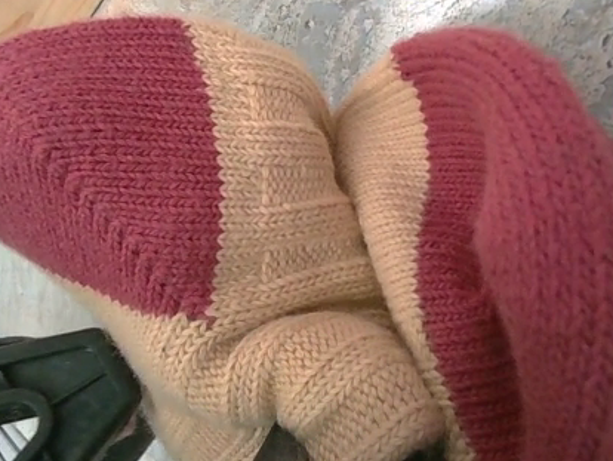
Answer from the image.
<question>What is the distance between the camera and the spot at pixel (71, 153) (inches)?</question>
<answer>3.3</answer>
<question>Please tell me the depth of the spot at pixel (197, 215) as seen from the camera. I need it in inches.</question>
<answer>3.3</answer>
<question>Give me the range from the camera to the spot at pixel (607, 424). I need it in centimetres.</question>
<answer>5.9</answer>
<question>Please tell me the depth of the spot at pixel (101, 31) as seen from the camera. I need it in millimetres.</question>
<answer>87</answer>
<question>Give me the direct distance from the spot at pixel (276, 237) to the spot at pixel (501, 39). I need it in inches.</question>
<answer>1.6</answer>
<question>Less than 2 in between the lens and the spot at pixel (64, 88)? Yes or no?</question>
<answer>no</answer>
